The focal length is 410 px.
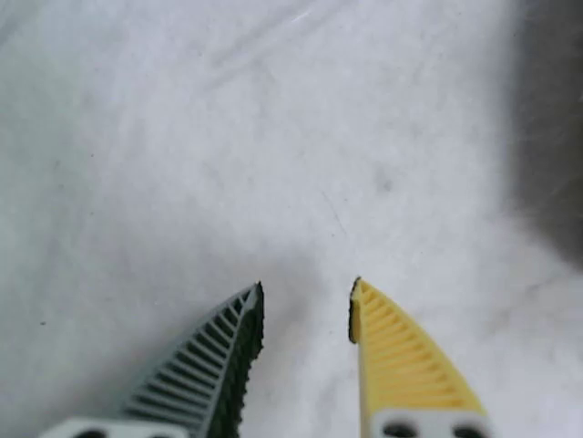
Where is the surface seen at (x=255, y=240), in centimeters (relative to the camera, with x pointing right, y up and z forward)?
(-1.4, -0.7, 15.2)

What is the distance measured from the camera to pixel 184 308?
0.148 metres

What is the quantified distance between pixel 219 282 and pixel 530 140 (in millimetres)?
130

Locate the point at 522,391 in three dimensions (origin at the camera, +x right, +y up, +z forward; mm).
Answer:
(82, -61, 147)

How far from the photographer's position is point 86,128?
157 mm

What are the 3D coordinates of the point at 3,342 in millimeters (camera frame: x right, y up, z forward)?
(-102, -43, 145)

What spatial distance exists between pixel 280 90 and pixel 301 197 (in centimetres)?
4.3

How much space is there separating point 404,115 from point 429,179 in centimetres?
2.7

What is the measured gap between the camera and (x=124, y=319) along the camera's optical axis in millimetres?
147

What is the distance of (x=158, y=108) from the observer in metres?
0.158

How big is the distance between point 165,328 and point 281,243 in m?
0.051

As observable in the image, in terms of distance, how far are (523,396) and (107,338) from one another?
0.488 feet

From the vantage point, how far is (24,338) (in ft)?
0.477

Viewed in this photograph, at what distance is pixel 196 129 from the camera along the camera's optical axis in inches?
6.20

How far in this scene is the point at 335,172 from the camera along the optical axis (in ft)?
0.514

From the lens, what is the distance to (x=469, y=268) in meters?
0.153

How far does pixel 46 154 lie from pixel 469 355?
172mm

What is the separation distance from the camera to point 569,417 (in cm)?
14.5
